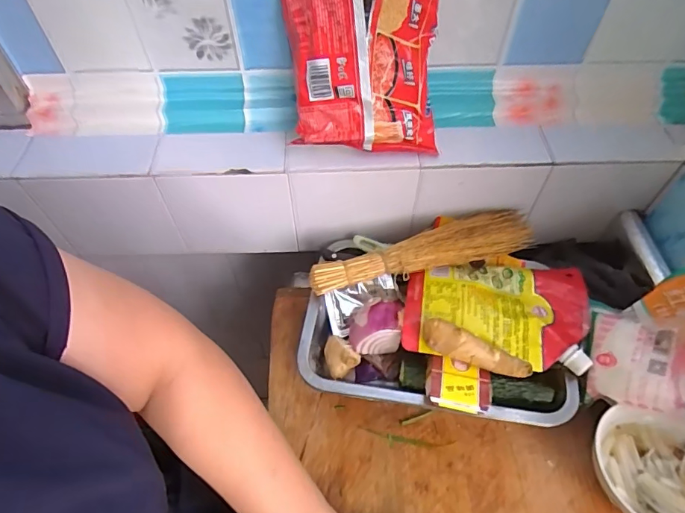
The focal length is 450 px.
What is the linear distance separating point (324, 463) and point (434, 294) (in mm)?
219

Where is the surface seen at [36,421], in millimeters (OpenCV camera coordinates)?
(-143, 77, 210)

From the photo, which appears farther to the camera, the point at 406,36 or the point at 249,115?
the point at 249,115

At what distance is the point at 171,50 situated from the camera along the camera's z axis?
0.50 m

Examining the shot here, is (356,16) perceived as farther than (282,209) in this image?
No

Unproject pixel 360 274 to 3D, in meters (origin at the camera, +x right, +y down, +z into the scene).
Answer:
(0.020, 0.021, 0.521)

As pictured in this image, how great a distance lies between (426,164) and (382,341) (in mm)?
204

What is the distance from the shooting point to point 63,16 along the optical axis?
1.555 ft

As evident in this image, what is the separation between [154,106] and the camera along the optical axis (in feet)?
1.77

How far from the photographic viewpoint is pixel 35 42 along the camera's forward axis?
492 millimetres

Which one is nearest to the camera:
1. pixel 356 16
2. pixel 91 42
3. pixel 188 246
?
pixel 356 16

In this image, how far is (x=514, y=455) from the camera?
1.549 ft

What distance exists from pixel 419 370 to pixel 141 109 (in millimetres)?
446

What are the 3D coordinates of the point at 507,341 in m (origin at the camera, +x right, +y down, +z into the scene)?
(0.176, 0.091, 0.479)

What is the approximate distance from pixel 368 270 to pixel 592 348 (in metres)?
0.25

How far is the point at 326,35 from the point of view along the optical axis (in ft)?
1.45

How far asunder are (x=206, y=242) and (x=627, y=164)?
51.6 centimetres

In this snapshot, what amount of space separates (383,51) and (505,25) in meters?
0.15

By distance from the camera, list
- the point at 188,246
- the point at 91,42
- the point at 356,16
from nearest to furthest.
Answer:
the point at 356,16 < the point at 91,42 < the point at 188,246

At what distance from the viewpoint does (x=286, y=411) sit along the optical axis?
50.7cm

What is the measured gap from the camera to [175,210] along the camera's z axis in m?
0.54

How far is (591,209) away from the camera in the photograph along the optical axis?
56.9 centimetres

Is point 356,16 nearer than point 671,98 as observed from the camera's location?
Yes
